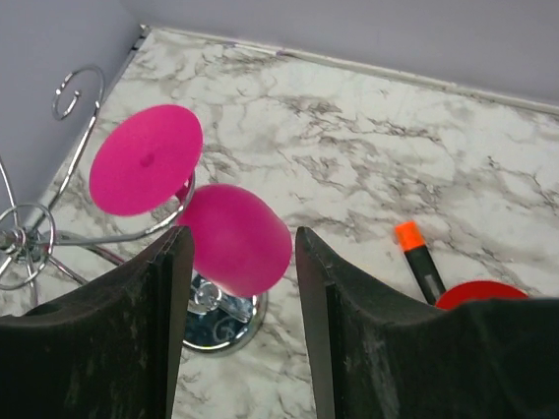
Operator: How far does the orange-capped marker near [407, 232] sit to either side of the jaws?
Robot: 192 millimeters to the right
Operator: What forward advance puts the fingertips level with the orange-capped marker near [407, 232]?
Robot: Roughly 178 millimeters
